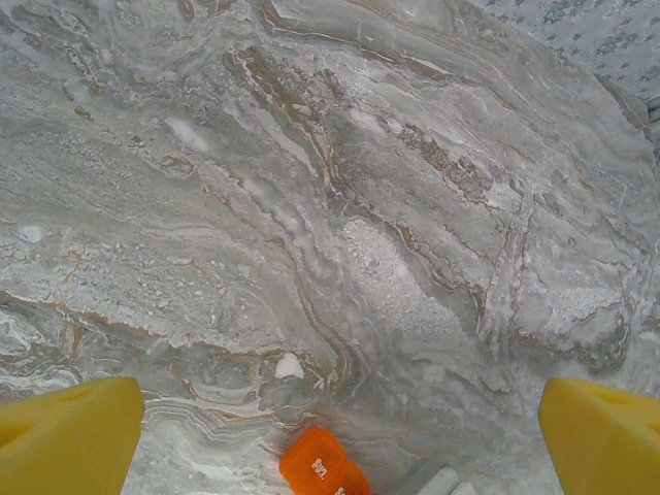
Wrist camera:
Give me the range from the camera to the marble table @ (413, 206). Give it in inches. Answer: Roughly 14.6 inches from the viewpoint.
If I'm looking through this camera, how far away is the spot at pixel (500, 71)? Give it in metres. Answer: 0.473 metres from the camera.
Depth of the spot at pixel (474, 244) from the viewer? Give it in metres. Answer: That's 0.399 metres.
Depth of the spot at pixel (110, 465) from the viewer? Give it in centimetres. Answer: I'd say 8.4 centimetres.
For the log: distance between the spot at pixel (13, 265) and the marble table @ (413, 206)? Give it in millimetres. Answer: approx 295 millimetres
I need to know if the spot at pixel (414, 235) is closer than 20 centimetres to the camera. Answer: no
